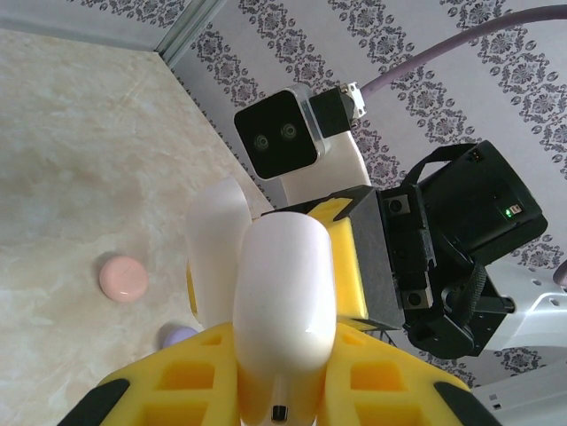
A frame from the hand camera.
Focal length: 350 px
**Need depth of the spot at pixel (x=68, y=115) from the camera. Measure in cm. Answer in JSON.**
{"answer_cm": 43.5}

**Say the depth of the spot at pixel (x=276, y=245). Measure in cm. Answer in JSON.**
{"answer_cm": 7.1}

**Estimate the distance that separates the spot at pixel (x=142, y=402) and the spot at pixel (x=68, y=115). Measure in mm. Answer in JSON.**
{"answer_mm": 476}

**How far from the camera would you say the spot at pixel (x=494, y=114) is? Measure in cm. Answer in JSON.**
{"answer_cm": 58.2}

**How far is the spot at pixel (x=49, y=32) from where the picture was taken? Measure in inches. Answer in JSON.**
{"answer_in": 20.3}

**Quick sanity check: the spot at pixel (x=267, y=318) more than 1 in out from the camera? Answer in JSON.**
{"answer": true}

